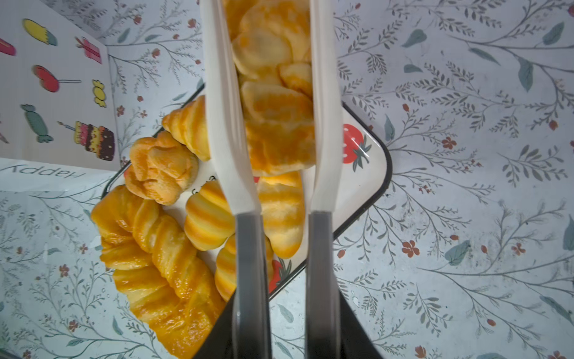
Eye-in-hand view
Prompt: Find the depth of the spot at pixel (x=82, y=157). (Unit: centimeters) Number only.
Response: 27.8

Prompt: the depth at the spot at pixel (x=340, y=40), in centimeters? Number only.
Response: 28.6

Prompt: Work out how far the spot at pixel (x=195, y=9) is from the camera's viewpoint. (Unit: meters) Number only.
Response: 0.331

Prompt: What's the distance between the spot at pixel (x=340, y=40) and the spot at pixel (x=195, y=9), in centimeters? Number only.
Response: 23.9

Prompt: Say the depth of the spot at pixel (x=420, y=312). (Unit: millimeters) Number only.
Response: 245

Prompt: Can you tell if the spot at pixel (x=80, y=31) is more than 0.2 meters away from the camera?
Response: Yes.

